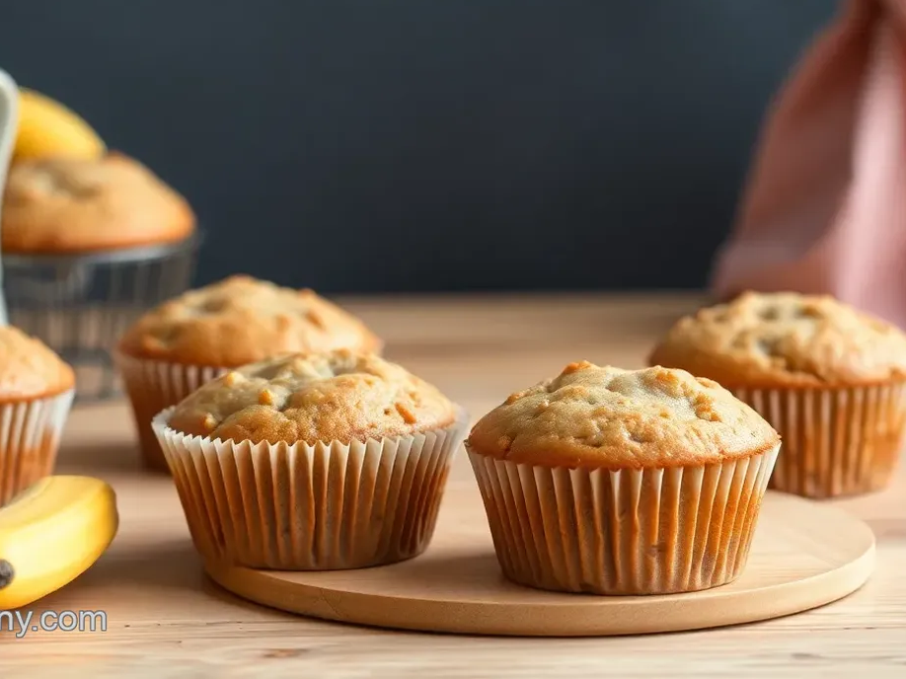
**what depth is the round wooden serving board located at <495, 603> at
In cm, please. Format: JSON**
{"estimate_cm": 60.0}

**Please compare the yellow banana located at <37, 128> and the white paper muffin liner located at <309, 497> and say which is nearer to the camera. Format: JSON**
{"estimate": "white paper muffin liner"}

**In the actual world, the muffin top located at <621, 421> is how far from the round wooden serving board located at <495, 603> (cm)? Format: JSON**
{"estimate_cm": 5.1}

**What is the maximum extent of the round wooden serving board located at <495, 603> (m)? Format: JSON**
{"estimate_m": 0.151}

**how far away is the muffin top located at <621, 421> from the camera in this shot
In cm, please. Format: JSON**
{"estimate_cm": 60.6}

